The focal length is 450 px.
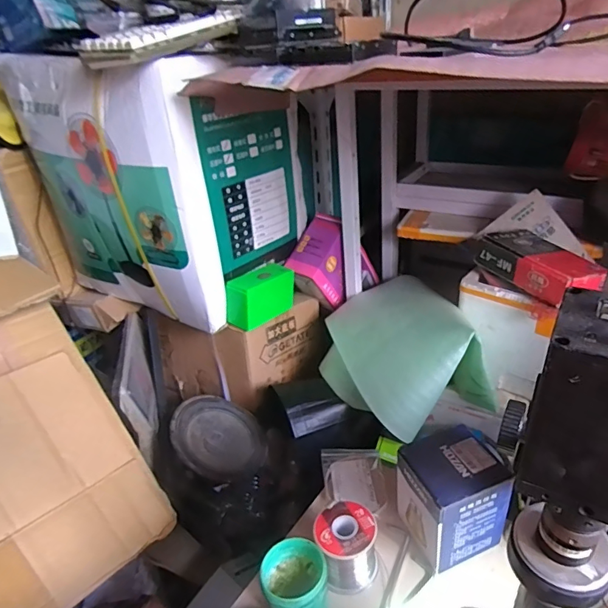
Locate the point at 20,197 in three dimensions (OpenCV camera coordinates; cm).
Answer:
(-59.8, -22.1, 103.7)

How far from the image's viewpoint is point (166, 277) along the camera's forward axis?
0.948 meters

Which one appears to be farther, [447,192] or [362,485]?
[447,192]

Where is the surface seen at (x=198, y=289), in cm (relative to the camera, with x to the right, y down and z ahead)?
(-20.4, -2.6, 91.2)

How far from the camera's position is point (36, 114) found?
2.956 feet

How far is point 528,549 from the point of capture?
244 millimetres

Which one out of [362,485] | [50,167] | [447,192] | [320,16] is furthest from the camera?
[447,192]

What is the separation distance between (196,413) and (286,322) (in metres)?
0.282

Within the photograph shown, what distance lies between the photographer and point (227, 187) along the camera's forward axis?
34.60 inches

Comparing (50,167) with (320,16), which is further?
(50,167)

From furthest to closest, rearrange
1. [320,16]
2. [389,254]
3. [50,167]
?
[389,254], [50,167], [320,16]

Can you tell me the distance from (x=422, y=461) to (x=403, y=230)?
29.03 inches

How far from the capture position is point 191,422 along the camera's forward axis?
0.920 metres

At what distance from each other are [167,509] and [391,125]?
92.8cm

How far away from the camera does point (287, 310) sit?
1.048 meters

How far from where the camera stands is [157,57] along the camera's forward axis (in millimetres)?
724

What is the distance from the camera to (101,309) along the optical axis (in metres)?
1.109

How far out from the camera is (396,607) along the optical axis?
0.569 metres

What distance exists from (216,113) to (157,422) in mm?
613

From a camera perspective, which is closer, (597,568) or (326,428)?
(597,568)

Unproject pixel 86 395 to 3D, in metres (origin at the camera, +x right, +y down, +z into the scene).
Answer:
(-0.336, 0.145, 0.723)

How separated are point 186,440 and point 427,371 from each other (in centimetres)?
47.8

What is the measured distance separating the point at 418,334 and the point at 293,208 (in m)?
0.417
